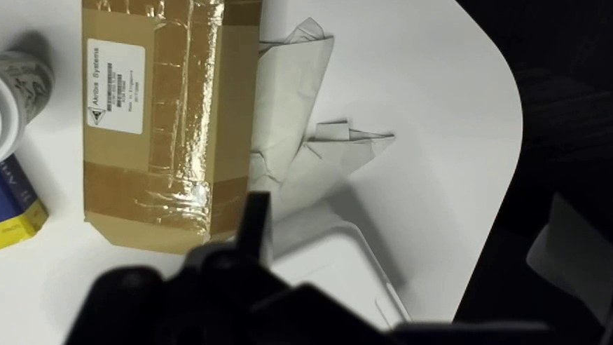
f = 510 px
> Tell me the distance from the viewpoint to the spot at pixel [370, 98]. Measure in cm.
50.1
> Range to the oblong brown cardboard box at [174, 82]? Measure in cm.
42.3
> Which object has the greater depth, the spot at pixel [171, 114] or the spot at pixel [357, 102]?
spot at pixel [357, 102]
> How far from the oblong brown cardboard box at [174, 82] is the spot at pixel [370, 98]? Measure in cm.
18.9
